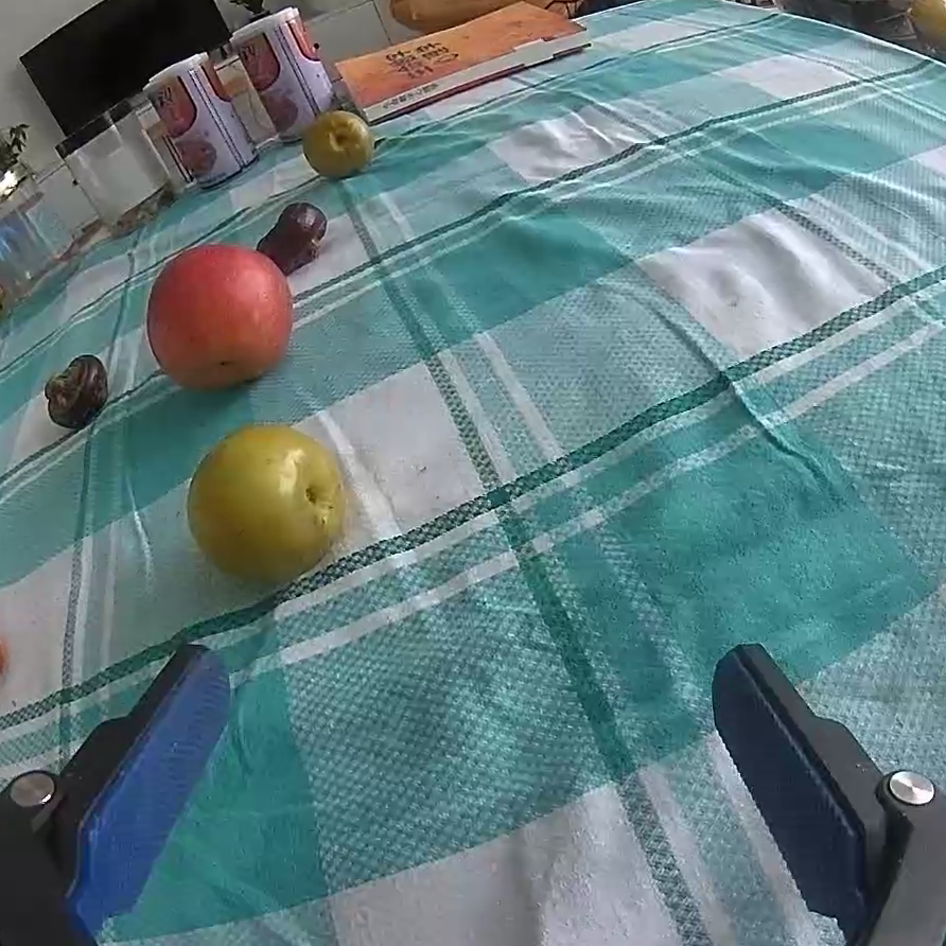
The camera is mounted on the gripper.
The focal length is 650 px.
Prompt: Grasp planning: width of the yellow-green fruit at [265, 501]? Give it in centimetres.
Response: 5.0

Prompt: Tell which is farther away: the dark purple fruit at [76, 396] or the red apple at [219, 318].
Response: dark purple fruit

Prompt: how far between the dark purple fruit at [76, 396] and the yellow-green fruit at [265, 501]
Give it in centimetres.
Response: 20.9

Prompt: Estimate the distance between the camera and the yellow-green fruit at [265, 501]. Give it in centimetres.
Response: 17.7

